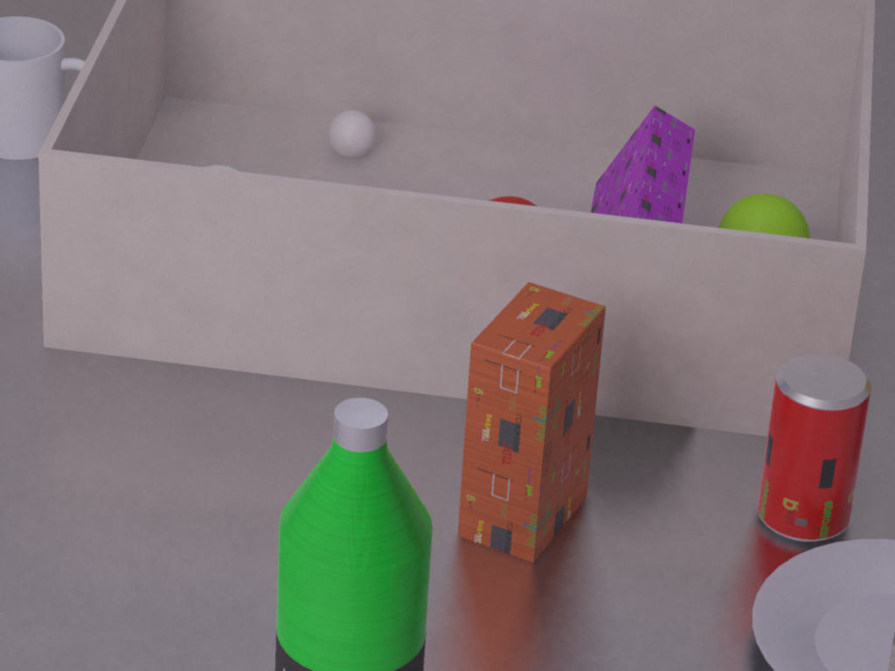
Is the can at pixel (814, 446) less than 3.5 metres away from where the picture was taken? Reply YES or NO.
YES

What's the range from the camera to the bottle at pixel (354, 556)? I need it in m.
1.64 metres

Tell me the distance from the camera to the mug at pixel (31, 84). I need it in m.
2.41 metres

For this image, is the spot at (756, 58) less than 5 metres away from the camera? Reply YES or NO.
YES

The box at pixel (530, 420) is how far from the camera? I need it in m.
1.97 metres

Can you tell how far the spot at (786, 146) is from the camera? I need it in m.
2.49 metres

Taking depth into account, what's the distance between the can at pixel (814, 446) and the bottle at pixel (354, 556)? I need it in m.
0.49 metres

